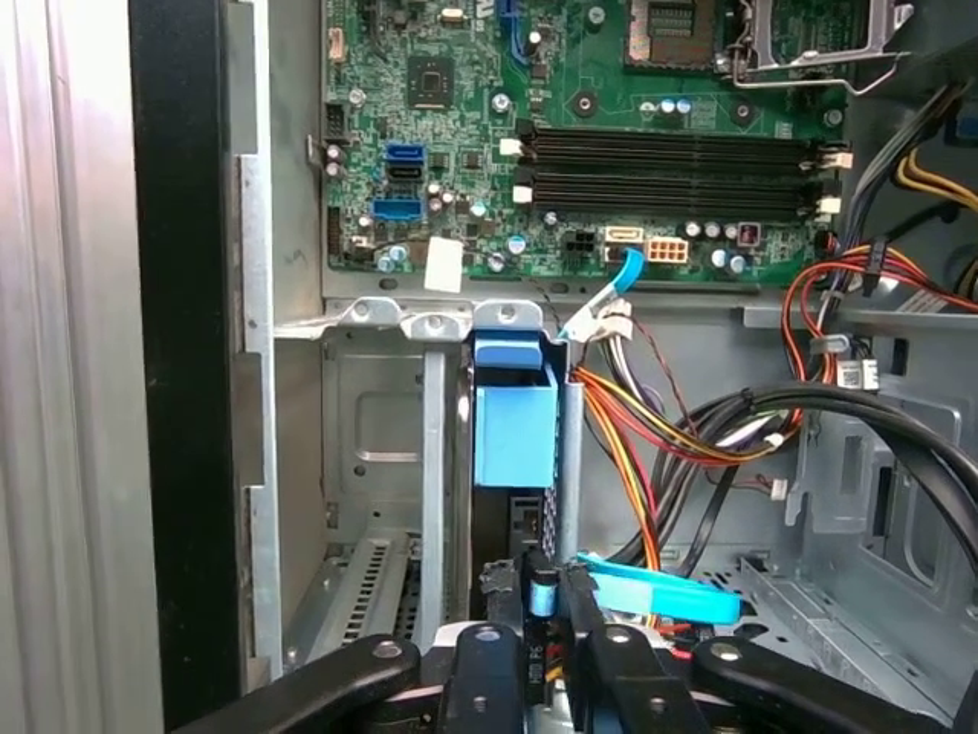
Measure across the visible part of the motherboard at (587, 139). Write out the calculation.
True size ≈ 23.8 cm
Opposite edges: (323, 133), (844, 146)
Size in the image = sqrt((844 - 323)^2 + (146 - 133)^2) = 521 px
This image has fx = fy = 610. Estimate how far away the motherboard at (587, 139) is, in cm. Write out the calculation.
Depth = focal length * true size / size in the image = 610 * 23.8 / 521 = 27.9 cm
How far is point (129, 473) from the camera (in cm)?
31.1
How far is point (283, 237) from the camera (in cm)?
22.7
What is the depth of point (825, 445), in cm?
26.1
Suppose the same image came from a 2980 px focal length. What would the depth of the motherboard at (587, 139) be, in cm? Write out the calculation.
Depth = focal length * true size / size in the image = 2980 * 23.8 / 521 = 136.1 cm
